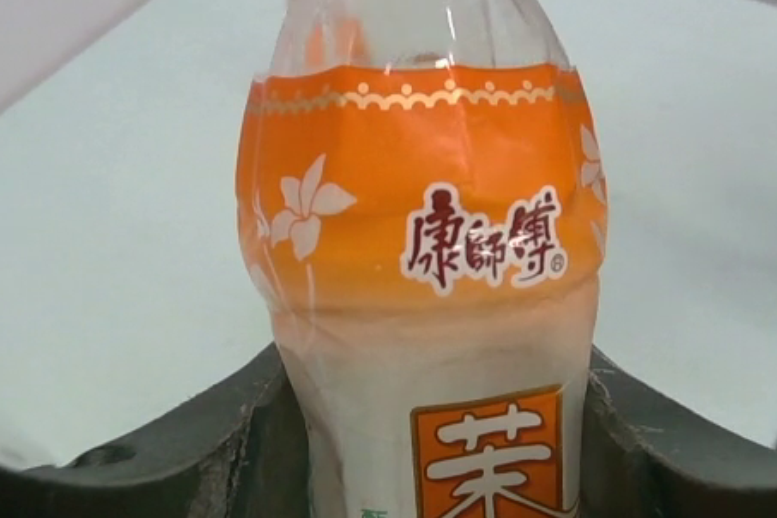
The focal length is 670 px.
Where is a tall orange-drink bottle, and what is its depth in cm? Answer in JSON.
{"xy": [422, 194], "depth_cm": 8.3}
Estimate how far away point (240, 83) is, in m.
0.618
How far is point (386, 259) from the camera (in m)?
0.084
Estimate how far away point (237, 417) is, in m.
0.087
